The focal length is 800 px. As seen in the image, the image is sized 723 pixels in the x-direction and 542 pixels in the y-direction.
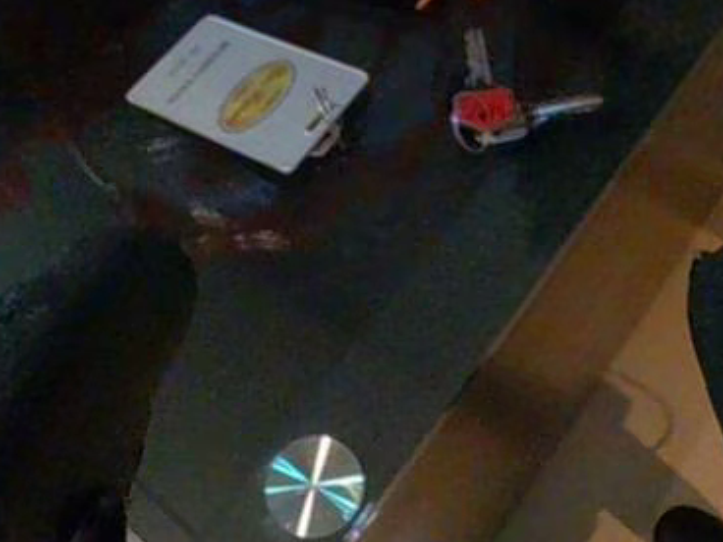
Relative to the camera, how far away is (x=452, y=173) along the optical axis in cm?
26.9

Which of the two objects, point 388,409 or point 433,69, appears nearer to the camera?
point 388,409

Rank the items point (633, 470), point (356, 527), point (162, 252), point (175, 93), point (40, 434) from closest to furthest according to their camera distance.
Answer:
1. point (40, 434)
2. point (162, 252)
3. point (356, 527)
4. point (175, 93)
5. point (633, 470)

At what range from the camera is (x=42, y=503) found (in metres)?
0.068

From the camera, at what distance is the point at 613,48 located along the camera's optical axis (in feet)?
0.930

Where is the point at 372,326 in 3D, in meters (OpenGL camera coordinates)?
(0.003, -0.017, -0.251)

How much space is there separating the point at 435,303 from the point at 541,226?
0.043 m

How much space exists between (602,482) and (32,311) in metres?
0.759

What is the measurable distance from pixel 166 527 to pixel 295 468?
4.0cm

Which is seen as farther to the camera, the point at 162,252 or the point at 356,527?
the point at 356,527

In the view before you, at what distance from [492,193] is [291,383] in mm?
90

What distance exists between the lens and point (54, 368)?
0.069 metres

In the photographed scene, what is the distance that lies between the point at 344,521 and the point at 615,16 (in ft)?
0.658

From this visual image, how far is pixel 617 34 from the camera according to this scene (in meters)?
0.286

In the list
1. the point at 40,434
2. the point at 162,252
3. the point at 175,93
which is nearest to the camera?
the point at 40,434

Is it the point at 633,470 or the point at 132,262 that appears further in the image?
the point at 633,470

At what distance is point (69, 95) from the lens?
315 mm

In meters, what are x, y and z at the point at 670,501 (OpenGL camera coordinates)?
(0.283, -0.210, -0.742)

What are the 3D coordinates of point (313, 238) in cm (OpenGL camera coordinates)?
(-1.6, 1.1, -26.7)

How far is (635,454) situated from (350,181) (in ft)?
1.946

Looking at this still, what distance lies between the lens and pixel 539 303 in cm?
25.7

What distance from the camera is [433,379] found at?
242mm

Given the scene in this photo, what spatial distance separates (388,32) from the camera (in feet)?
0.990
